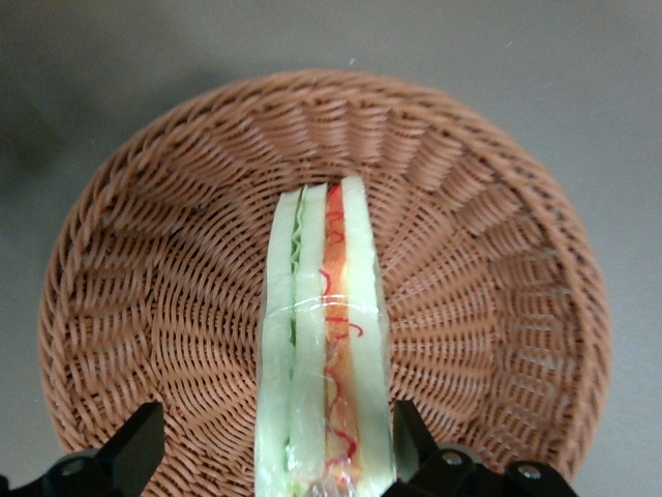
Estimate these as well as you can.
> Which would the camera see as farther away: the sandwich located at <325, 343> or the surface at <19, 266>?
the surface at <19, 266>
> Could you tell me how far apart the surface at <454, 350> and the sandwich located at <325, 343> really are (millimetres)?
113 millimetres
> Looking at this photo, is the surface at <369, 251> or the surface at <446, 47> farther from where the picture was taken?
the surface at <446, 47>
> i need the depth for the surface at <545, 319>
Answer in millimetres.
221 millimetres
> Tell me the distance from the viewpoint to the surface at <126, 95>. Answer in millimetres.
235 millimetres
> Where along the depth axis is the surface at <454, 350>, counting from the camera (millimetres)?
248 millimetres
> How far does the camera sit from the surface at <108, 476> (millimetres)?
108 millimetres
